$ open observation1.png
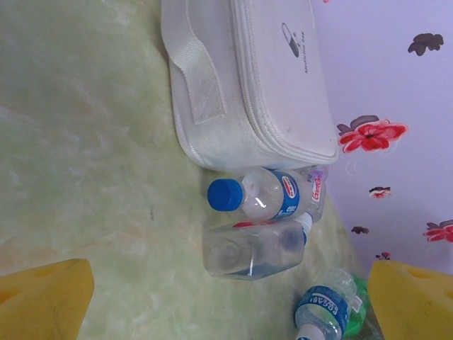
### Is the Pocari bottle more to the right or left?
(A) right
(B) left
A

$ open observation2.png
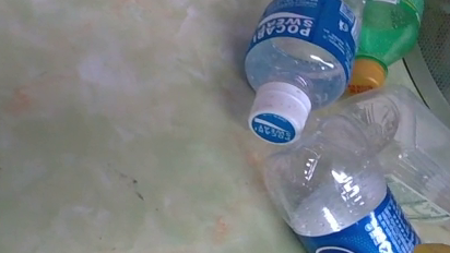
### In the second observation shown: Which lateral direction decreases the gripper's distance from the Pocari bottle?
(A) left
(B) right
B

